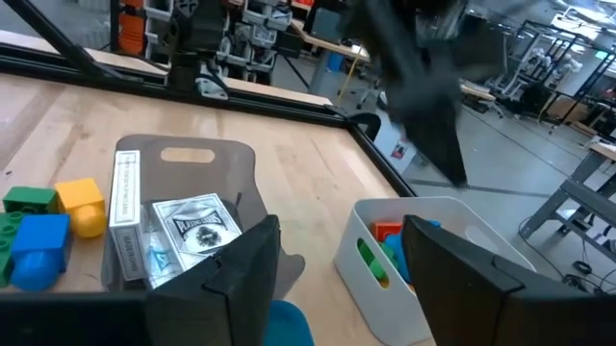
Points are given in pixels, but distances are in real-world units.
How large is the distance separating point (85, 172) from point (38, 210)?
0.095 meters

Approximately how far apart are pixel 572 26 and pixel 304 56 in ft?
12.605

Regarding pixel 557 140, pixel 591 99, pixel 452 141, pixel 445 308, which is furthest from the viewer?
pixel 557 140

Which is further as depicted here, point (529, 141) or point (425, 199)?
point (529, 141)

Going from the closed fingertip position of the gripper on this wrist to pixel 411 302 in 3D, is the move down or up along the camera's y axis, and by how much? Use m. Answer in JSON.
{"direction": "down", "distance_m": 0.088}

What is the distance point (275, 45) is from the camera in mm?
2112

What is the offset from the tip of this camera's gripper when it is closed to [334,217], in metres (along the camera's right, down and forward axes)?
(0.024, 0.043, 0.334)

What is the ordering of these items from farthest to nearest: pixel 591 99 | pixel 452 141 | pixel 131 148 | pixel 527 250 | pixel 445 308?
1. pixel 591 99
2. pixel 527 250
3. pixel 131 148
4. pixel 452 141
5. pixel 445 308

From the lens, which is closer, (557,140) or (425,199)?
(425,199)

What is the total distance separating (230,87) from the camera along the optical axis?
66.0cm

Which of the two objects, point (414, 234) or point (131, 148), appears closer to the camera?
point (414, 234)

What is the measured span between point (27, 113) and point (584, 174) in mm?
2805

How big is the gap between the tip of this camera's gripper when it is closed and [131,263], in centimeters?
20.4

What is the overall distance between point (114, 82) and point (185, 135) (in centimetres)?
16.5

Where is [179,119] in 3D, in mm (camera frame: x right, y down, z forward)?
(-220, -92, 524)

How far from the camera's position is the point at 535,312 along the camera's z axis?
5.0 centimetres

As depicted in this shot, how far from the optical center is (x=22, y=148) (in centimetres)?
35.8

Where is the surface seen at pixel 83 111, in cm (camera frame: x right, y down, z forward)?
(-33.4, -9.2, 45.3)

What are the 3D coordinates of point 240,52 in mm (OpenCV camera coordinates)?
(-476, -832, 2115)

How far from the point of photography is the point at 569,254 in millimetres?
2362

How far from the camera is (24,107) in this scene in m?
0.420

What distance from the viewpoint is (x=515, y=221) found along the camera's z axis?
99.82 inches

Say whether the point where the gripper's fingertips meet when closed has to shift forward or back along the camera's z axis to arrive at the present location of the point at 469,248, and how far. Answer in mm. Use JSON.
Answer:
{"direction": "back", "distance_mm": 33}

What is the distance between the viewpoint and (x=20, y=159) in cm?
34.4

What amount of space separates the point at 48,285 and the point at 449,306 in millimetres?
297

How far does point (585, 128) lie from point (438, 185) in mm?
3804

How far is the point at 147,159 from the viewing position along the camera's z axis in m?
0.323
